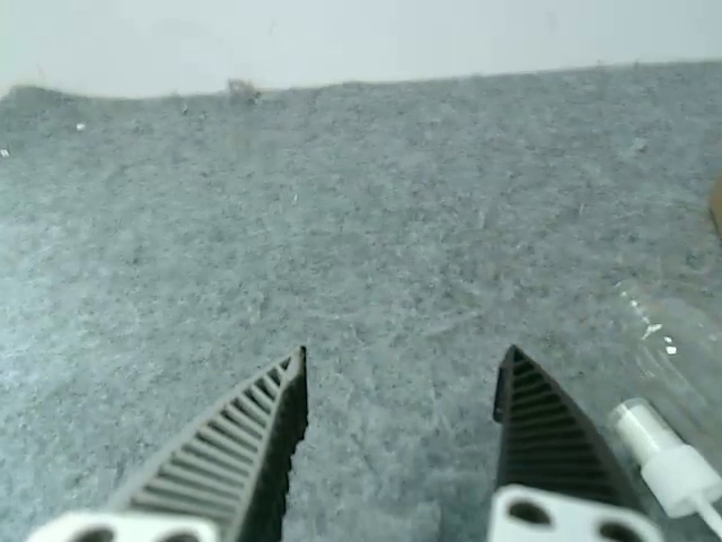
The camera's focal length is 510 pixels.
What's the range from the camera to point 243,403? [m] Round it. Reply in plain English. Looking through the camera, point 243,403 is about 0.10 meters away.
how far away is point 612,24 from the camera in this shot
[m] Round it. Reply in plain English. Point 612,24 lies at roughly 0.37 meters from the camera.
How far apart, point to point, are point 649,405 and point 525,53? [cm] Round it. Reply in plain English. A straight line from point 649,405 to point 525,53 would be 29 centimeters long.
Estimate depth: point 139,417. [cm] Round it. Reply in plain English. In camera coordinates, point 139,417 has a depth of 23 centimeters.
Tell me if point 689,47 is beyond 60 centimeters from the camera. No.
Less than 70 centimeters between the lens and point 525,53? Yes.
